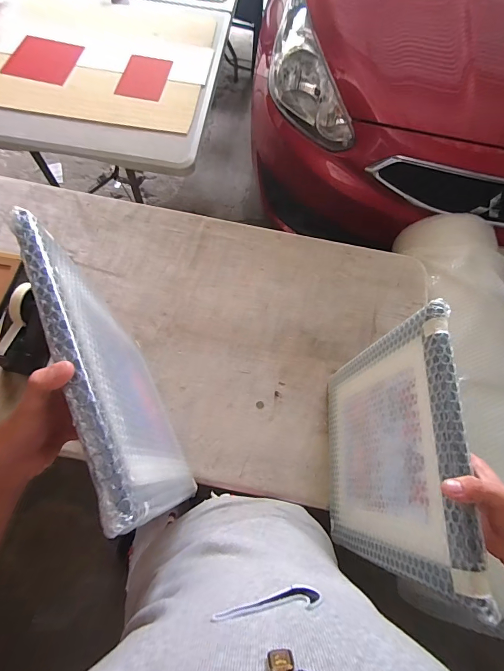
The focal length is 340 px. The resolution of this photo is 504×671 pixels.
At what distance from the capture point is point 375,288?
2.690 ft

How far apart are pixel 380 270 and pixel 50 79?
114.2 cm

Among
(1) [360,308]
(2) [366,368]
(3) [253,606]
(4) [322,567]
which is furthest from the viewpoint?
(1) [360,308]

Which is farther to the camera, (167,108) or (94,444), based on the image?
(167,108)

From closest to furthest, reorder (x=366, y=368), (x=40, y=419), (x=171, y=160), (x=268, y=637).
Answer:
1. (x=268, y=637)
2. (x=40, y=419)
3. (x=366, y=368)
4. (x=171, y=160)

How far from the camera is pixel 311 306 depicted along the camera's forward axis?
2.629ft

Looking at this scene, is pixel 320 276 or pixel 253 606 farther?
pixel 320 276

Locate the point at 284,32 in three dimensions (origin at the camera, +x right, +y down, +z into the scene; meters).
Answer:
(0.105, -0.977, 1.072)

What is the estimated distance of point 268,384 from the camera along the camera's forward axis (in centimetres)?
72.6

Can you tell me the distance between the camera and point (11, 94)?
1.013 metres

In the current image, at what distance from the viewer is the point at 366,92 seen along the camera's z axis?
1.062 m

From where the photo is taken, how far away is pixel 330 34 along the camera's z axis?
103.7 centimetres

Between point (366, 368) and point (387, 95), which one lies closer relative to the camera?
point (366, 368)

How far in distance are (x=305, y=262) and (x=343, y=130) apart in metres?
0.564

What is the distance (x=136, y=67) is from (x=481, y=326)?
132.0 cm

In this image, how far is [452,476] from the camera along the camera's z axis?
328 mm

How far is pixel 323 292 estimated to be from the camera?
818mm

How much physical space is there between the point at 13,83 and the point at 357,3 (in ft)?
3.502

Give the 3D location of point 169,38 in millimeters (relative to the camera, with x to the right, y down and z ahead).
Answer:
(-289, -1045, 1177)

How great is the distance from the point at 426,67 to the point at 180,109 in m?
0.742

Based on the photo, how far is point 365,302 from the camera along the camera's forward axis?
0.812 m

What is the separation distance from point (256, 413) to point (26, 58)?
131.8 centimetres

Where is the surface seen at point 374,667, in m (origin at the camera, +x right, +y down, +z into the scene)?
(0.071, 0.192, 0.203)
